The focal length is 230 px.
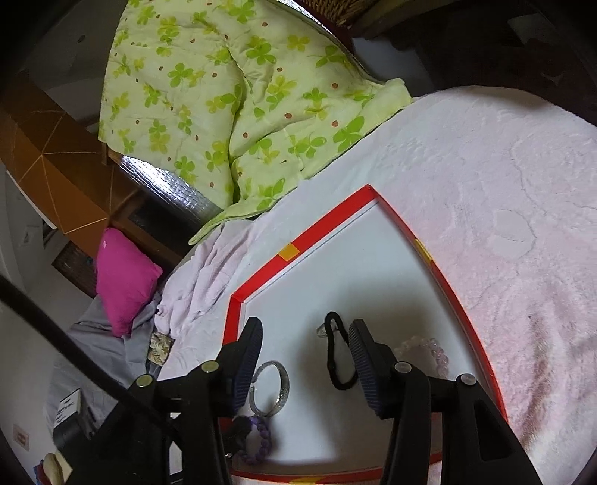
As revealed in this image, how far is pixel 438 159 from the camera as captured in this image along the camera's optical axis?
0.769 ft

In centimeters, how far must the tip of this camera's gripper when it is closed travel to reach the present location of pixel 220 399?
7.0

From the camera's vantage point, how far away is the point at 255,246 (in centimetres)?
49.7

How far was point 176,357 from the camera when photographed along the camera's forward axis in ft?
1.65

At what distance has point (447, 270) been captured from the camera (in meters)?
0.16

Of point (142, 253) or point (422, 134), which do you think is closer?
point (422, 134)

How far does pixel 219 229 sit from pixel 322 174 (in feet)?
1.01

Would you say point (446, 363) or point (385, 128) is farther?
point (385, 128)

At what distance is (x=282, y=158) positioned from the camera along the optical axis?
609mm

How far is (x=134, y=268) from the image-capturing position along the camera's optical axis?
0.69 meters

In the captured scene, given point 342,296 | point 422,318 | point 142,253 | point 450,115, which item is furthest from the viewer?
point 142,253

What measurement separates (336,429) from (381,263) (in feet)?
0.51

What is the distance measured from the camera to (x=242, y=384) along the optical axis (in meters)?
0.08

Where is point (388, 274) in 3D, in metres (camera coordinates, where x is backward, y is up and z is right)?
(-0.198, -0.010, 0.078)

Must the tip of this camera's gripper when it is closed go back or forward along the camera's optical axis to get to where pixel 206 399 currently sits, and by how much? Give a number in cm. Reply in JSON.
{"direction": "back", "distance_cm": 6.9}

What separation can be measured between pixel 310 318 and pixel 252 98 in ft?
2.37

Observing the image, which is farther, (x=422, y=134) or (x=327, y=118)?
(x=327, y=118)

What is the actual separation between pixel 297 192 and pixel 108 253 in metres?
0.80

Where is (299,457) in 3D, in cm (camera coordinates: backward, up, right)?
(-14.7, -16.9, -0.3)

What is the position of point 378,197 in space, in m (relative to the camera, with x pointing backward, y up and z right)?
(-0.240, 0.073, 0.085)

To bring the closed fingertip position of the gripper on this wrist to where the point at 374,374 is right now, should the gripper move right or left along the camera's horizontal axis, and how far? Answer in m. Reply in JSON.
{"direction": "right", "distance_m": 0.025}

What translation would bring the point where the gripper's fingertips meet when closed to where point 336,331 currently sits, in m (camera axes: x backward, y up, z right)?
(-0.072, -0.025, 0.030)

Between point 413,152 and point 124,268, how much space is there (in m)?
0.94

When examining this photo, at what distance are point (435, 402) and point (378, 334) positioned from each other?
0.11 meters

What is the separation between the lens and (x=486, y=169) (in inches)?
6.76

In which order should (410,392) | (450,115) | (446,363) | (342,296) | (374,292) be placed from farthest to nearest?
(450,115)
(342,296)
(374,292)
(446,363)
(410,392)

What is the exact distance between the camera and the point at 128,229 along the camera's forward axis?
74.7 centimetres
